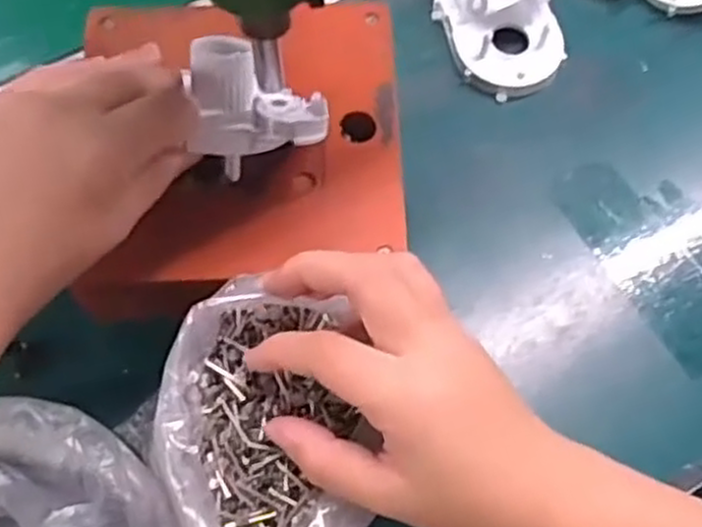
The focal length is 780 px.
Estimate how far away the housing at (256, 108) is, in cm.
34.7
